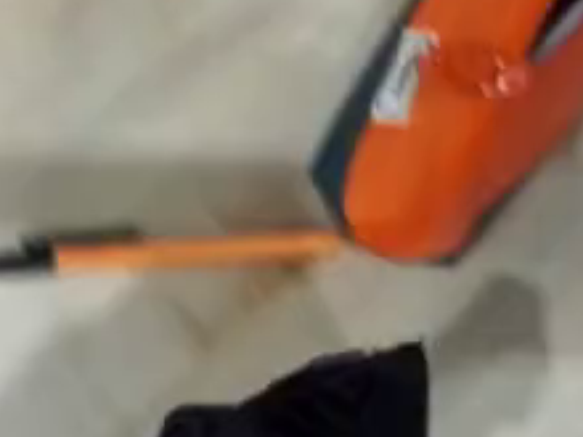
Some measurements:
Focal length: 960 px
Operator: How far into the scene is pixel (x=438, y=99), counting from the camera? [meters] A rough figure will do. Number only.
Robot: 0.36
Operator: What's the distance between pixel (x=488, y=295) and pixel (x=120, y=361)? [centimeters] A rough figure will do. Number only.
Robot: 16
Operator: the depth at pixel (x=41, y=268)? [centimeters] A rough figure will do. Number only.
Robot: 39
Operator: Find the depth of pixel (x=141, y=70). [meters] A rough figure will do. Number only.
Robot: 0.41
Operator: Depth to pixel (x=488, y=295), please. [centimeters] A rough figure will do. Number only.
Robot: 43
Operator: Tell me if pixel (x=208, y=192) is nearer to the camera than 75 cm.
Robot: yes
